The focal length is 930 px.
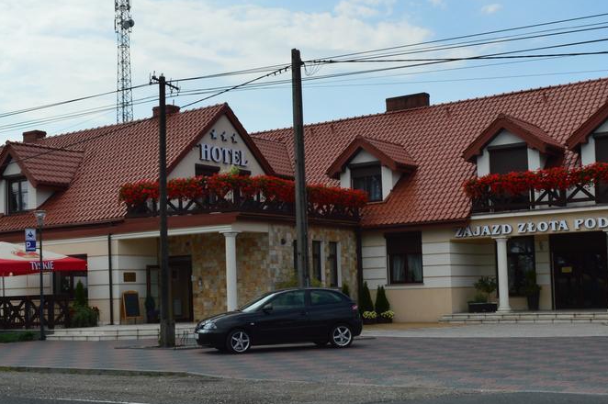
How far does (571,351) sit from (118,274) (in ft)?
55.5

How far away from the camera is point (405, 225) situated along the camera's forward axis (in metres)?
32.4

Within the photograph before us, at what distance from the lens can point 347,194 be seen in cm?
3274

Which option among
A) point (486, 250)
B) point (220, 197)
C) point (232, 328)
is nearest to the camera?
point (232, 328)

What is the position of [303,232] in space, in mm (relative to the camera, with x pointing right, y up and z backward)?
(-17, -778, -23403)

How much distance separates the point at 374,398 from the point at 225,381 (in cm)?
366

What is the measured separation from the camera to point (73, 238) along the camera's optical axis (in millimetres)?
32383

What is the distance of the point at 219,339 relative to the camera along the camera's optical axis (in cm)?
2109

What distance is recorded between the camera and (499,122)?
31724 millimetres

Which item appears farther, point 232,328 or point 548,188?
point 548,188

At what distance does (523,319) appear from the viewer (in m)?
29.9

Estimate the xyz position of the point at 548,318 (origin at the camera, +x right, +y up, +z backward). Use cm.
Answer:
(763, -364, -2932)

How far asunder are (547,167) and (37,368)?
1937 centimetres

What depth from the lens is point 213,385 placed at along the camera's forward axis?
578 inches

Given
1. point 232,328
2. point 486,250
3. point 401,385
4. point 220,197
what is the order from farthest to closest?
point 486,250 > point 220,197 > point 232,328 > point 401,385

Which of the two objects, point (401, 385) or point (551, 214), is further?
point (551, 214)

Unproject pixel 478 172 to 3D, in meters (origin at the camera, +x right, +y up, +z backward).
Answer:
(6.08, 1.03, -32.98)

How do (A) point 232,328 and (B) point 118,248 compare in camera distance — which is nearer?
(A) point 232,328

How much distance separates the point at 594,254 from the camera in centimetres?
3166

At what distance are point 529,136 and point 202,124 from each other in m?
11.3

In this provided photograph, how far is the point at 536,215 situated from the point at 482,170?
3.23 meters

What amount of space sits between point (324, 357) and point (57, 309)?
14.0 meters

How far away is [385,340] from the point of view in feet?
79.0
